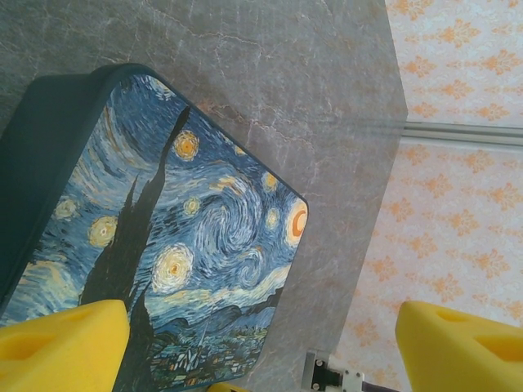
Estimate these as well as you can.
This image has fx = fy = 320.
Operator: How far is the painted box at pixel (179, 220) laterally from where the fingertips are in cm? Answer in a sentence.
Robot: To be in line with the painted box at pixel (179, 220), the fingertips should slide 3.6 cm to the left.
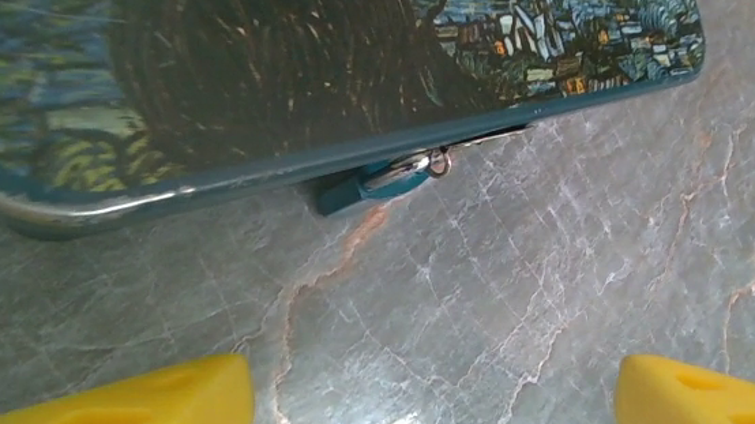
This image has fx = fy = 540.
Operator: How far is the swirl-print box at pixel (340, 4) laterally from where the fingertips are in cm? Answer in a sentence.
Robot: To be in line with the swirl-print box at pixel (340, 4), the fingertips should slide 1.5 cm to the left.
